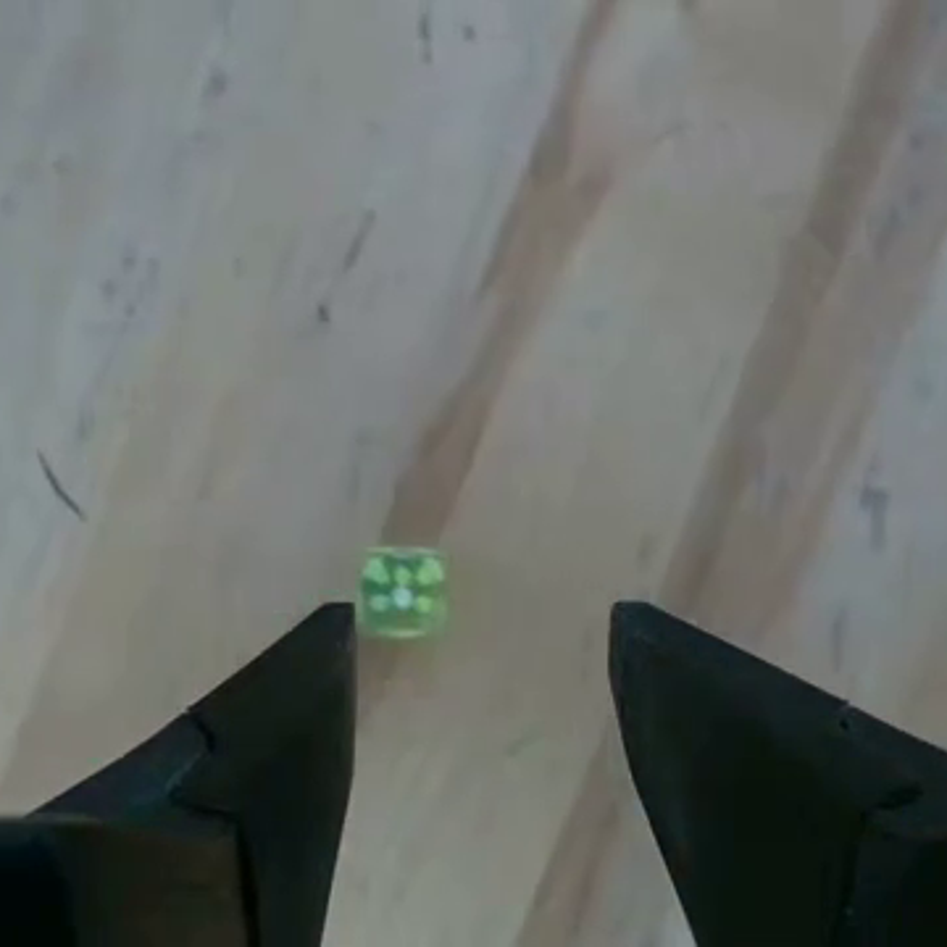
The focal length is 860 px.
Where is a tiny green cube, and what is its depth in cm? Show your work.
Position in the image: (398, 593)
Edge pixels: (402, 548), (402, 637)
Size in pixels = 637 − 548 = 89 px
Actual size ≈ 1.5 cm
Distance from the camera = focal length × actual size ÷ size in pixels = 860 × 1.5 ÷ 89 = 14.5 cm
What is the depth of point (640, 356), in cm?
14.5
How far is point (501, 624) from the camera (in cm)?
14.6
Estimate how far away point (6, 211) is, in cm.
14.6
